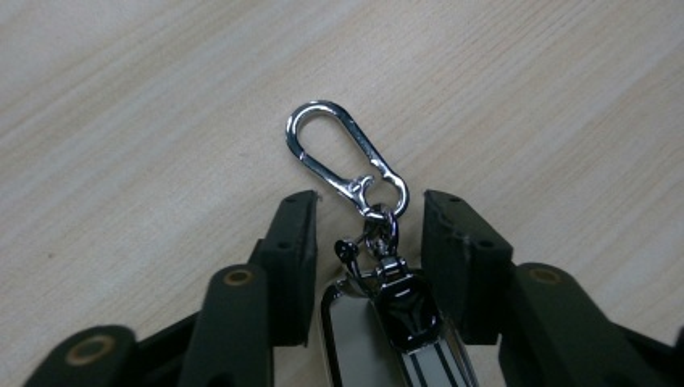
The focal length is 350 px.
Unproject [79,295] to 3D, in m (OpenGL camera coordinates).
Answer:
(-0.080, -0.031, -0.106)

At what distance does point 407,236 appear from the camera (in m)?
0.10

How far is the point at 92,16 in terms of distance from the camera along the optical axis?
0.11 m

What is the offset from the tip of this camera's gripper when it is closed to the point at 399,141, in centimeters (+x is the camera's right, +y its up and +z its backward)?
(0.9, 2.5, -0.2)

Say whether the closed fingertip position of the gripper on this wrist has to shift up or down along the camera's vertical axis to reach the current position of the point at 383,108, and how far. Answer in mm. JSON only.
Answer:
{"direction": "up", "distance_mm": 36}

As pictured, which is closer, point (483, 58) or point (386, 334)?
point (386, 334)

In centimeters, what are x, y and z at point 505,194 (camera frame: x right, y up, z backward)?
(5.5, 0.0, -11.7)

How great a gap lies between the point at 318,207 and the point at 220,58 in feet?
0.19

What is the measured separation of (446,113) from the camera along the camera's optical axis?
117 mm

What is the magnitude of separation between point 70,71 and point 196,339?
10.8 centimetres

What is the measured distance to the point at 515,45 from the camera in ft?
0.40

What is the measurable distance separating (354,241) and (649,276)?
0.10 meters

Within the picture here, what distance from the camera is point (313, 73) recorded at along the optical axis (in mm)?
116

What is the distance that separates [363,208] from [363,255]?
0.01m

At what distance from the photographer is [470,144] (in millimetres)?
117

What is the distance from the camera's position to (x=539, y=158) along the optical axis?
118 mm

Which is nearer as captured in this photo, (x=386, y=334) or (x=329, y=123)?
(x=386, y=334)

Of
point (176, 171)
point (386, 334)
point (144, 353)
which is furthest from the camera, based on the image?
point (176, 171)

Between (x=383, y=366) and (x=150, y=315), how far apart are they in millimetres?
73

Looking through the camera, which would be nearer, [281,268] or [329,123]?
[281,268]

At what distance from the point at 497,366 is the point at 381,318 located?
56 millimetres

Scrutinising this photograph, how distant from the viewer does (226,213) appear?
0.11 meters

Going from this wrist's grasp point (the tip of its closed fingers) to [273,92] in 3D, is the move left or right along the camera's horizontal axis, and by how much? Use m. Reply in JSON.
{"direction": "left", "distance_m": 0.032}

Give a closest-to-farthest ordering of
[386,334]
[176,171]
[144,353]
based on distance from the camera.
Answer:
[144,353] → [386,334] → [176,171]

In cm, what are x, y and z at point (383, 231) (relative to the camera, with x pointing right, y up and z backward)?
(1.1, -1.0, -9.3)

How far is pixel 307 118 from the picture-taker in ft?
0.38

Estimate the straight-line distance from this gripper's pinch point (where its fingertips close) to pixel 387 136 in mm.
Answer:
27
